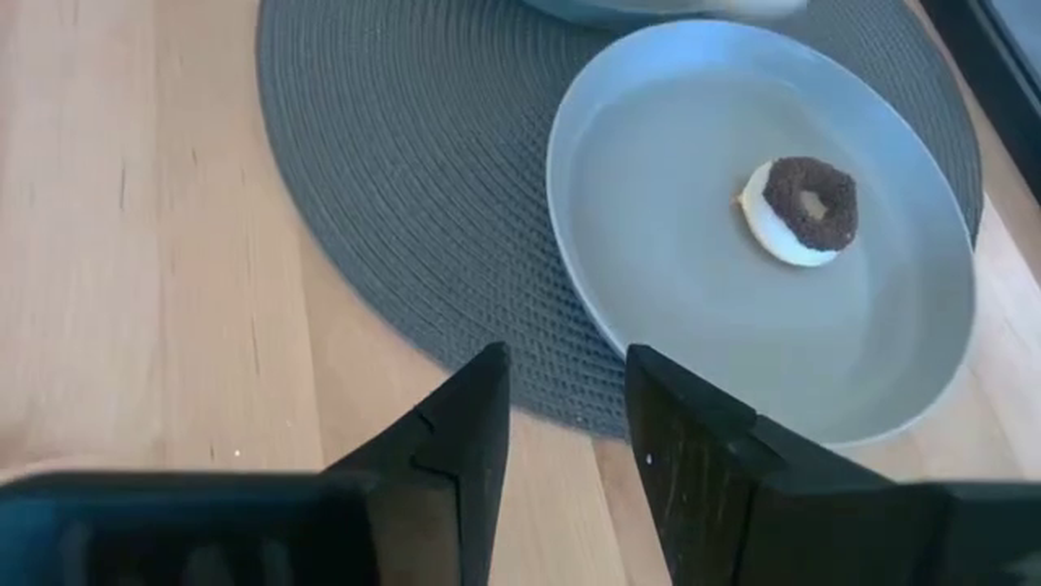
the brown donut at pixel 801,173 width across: 42mm
